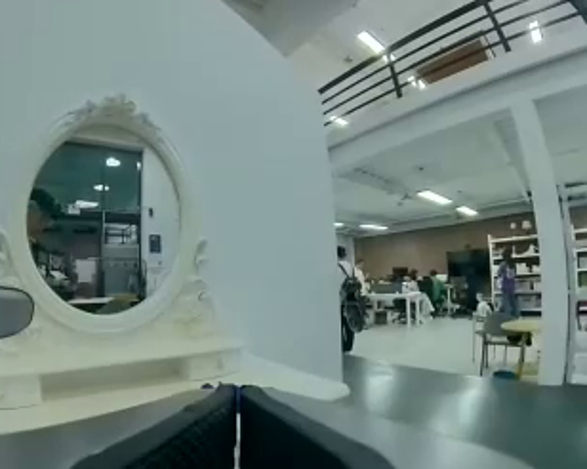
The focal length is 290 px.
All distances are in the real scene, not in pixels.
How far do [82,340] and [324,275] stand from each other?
1023mm

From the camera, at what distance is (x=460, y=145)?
314.6 centimetres

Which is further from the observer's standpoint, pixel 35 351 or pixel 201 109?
pixel 201 109

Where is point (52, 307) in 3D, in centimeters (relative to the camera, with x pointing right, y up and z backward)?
(-61.5, -19.1, -56.6)

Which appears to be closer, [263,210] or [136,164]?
[136,164]

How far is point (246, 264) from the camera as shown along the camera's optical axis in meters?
1.045

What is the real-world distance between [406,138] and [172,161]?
2.847m

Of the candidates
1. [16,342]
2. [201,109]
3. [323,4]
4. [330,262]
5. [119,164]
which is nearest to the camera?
[16,342]

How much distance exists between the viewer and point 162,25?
2.941ft

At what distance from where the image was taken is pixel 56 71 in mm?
616

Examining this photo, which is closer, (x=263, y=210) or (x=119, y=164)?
(x=119, y=164)

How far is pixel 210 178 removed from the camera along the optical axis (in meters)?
0.981

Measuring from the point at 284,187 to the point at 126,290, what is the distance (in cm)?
76.7

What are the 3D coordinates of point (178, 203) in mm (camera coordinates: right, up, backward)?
(-374, 106, -883)

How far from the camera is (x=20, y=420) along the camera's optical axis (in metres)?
0.303

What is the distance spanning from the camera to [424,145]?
321.3 centimetres

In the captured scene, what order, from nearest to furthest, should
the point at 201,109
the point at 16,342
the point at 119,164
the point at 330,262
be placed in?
1. the point at 16,342
2. the point at 119,164
3. the point at 201,109
4. the point at 330,262

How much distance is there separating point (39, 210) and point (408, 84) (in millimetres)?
3479

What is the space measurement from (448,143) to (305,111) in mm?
2457

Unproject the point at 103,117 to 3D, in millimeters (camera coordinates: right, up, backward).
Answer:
(-562, 368, -718)

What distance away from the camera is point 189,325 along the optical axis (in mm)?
835

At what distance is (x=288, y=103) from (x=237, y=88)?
0.304 m

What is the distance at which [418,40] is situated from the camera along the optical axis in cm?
297.5
